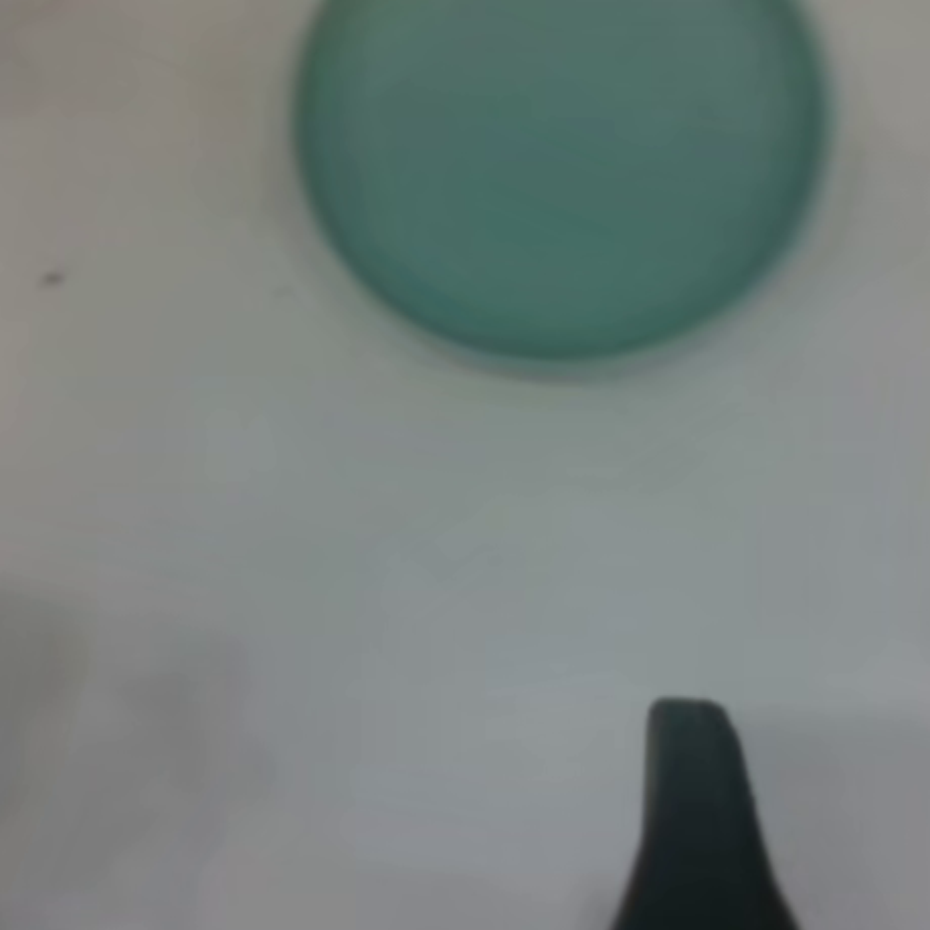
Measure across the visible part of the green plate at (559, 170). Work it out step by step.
Actual size ≈ 19.5 cm
Edge pixels: (304, 173), (817, 173)
Size in pixels = 817 − 304 = 513 px
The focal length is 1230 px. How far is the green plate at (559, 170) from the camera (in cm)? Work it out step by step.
Distance = focal length × actual size ÷ size in pixels = 1230 × 19.5 ÷ 513 = 46.8 cm
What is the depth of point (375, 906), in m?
0.425
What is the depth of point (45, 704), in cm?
45.5
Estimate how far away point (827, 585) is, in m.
0.435
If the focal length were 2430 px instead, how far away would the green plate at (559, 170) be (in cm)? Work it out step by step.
Distance = focal length × actual size ÷ size in pixels = 2430 × 19.5 ÷ 513 = 92.4 cm
